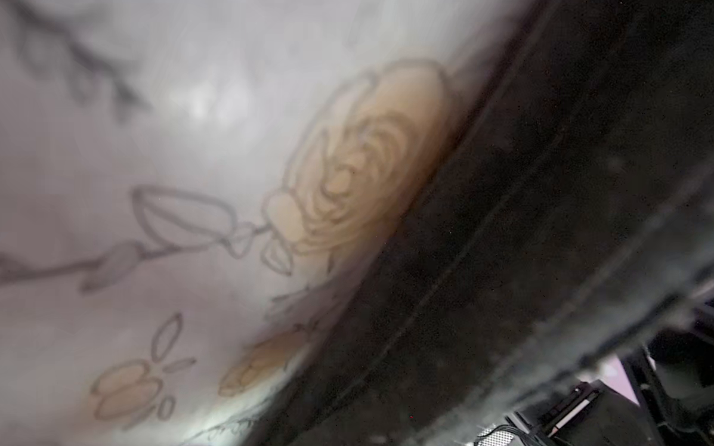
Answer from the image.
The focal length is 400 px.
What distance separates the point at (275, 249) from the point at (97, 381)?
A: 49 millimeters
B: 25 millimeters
B
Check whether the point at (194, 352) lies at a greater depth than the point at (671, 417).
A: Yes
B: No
B
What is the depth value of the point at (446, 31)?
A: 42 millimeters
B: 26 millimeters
A
